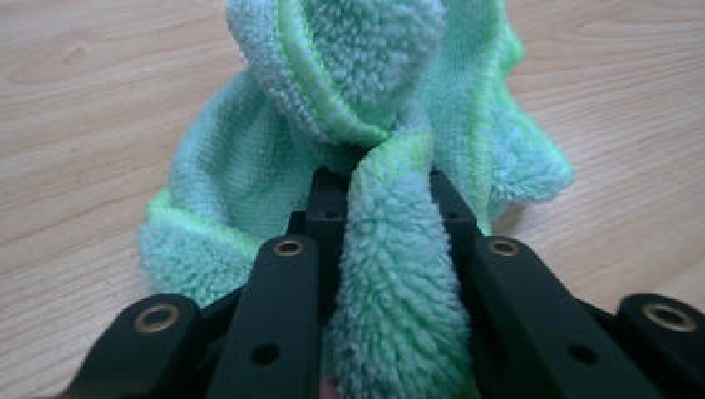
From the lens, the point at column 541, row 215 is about 12.6cm away.
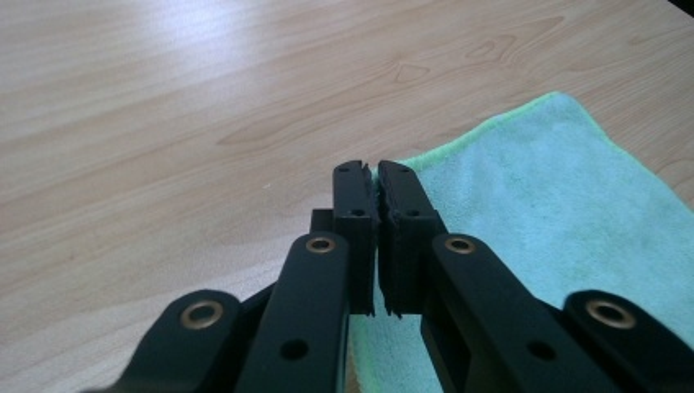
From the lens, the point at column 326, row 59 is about 24.4cm away.
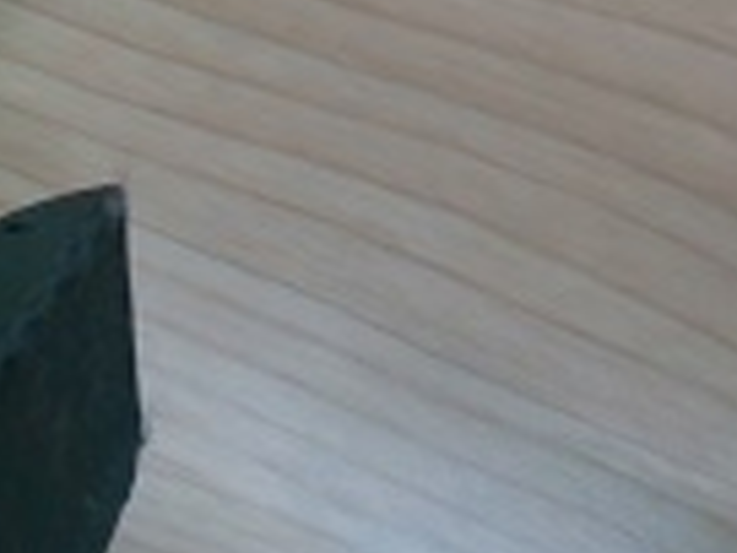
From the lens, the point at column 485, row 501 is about 13.0cm away.
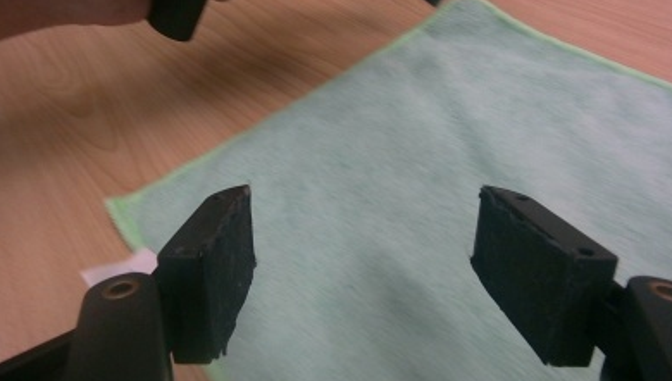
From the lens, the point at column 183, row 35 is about 19.2cm away.
